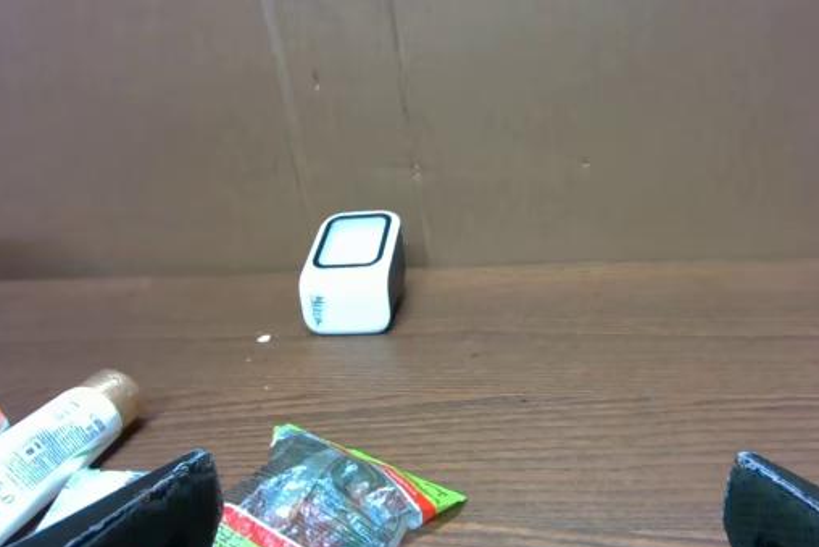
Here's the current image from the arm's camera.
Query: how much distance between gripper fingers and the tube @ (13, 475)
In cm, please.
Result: Around 37.8 centimeters to the tube @ (13, 475).
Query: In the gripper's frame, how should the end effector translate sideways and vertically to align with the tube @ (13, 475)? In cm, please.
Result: Move 28.8 centimeters left and 17.2 centimeters down.
